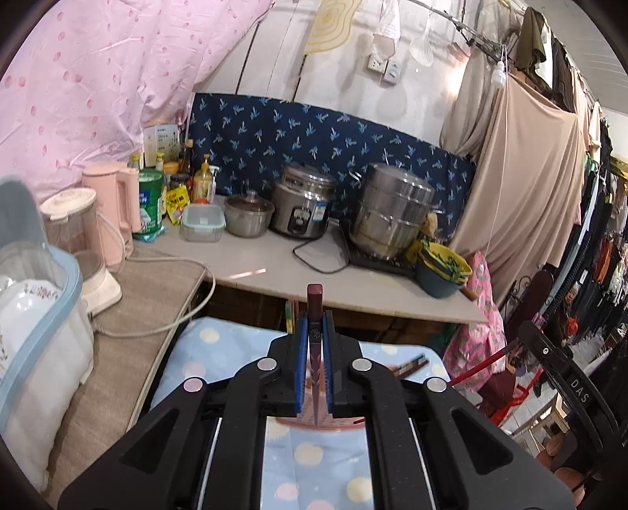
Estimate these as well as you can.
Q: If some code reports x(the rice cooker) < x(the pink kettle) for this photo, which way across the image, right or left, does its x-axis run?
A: left
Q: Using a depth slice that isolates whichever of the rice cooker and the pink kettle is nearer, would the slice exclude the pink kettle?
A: no
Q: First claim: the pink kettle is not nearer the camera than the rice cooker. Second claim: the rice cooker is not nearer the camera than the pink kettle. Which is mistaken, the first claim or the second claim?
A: the first claim
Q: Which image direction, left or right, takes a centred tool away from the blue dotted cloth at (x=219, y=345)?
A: right
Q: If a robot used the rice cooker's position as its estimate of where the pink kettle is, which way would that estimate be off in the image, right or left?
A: right
